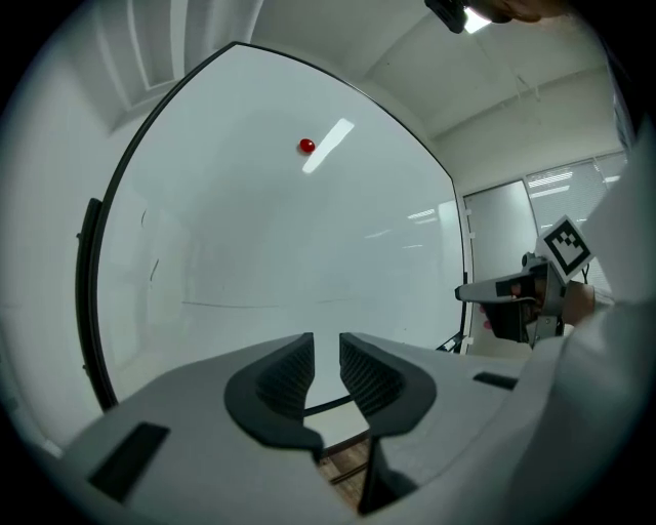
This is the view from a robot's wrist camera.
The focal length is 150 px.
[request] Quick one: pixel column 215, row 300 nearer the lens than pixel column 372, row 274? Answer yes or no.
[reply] yes
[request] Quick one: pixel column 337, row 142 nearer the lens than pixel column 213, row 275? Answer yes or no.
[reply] no
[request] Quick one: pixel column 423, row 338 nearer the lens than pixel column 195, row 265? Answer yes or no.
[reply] no
